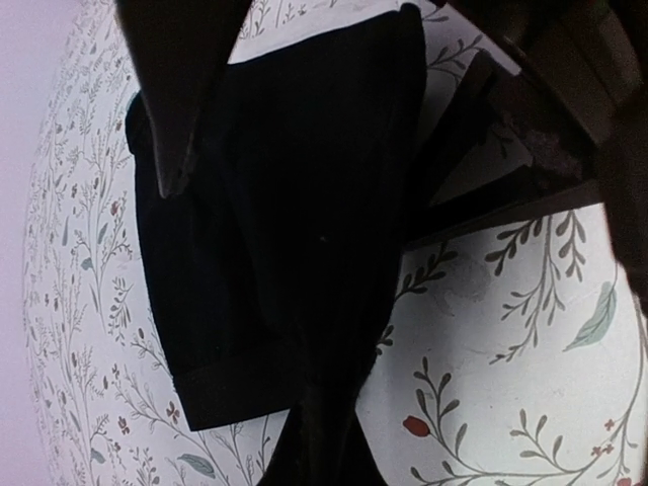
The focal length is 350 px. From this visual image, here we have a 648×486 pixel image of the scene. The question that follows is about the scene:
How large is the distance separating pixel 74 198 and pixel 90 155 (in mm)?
50

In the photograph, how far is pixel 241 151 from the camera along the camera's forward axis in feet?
0.53

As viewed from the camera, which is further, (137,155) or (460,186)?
(137,155)

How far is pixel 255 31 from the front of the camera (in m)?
0.19

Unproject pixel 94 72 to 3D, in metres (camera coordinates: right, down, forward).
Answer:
(-0.275, -0.201, 0.324)

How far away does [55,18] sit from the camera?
17.44 inches

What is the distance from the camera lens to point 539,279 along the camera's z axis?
0.10 metres

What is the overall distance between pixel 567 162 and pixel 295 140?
0.365ft

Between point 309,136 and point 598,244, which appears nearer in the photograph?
point 598,244

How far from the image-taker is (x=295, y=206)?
5.72 inches

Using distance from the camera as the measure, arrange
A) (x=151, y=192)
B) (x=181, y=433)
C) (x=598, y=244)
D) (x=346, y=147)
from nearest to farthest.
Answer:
(x=598, y=244) < (x=346, y=147) < (x=181, y=433) < (x=151, y=192)

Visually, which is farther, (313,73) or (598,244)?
(313,73)

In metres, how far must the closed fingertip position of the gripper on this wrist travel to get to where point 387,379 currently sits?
0.04

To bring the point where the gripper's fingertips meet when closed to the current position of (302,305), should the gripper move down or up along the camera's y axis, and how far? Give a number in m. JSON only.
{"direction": "up", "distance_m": 0.025}

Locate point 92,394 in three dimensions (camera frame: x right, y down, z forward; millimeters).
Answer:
(-206, 141, 243)

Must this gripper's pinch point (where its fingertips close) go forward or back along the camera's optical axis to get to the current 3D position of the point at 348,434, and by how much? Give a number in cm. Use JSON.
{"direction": "back", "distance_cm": 2.2}

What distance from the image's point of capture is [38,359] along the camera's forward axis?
13.06 inches

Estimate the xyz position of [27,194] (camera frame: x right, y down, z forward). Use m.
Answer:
(-0.469, -0.069, 0.412)

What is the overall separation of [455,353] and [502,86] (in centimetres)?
9.4

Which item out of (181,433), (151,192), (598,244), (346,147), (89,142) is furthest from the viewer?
(89,142)

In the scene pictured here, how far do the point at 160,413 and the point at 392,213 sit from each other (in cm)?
19.4

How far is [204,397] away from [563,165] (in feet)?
0.61

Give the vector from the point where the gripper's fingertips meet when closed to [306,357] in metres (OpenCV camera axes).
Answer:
(-0.006, -0.005, 0.037)

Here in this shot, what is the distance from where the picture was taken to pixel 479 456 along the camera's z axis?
104 millimetres

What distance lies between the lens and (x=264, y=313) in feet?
0.49

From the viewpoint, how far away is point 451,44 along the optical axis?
0.13 metres

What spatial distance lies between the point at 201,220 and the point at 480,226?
0.438ft
